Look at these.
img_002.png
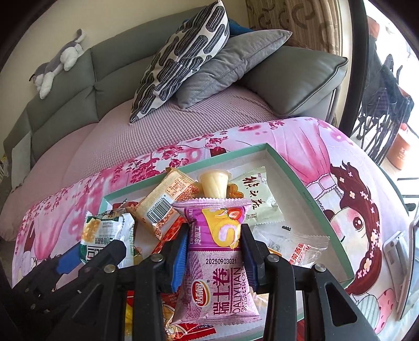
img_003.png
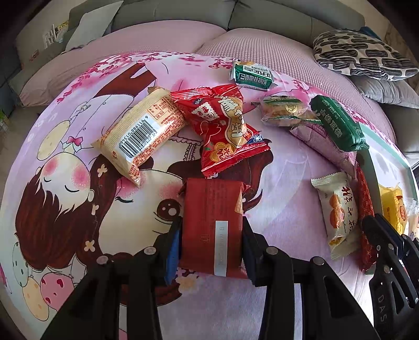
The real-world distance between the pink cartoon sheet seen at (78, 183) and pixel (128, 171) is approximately 7.3 centimetres.
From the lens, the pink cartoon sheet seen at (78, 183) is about 12.8 centimetres away.
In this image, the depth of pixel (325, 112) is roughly 13.2 centimetres.
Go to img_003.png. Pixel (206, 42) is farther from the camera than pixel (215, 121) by 23.3 centimetres.
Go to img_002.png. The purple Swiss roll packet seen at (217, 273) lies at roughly 8.7 centimetres from the camera.
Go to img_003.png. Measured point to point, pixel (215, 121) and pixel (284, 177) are 8.4 centimetres apart.
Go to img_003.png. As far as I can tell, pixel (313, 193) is 13.9 centimetres from the camera.
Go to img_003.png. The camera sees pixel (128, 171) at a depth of 11.9 centimetres.
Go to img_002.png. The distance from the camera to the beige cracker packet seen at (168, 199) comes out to 19.3 centimetres.
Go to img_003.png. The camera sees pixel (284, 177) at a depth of 14.4 centimetres.
